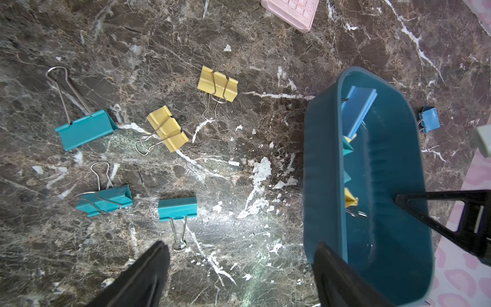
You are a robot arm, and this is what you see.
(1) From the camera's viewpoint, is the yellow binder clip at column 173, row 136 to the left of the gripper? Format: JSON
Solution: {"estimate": true}
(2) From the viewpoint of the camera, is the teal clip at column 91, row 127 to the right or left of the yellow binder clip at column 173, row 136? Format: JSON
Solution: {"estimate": "left"}
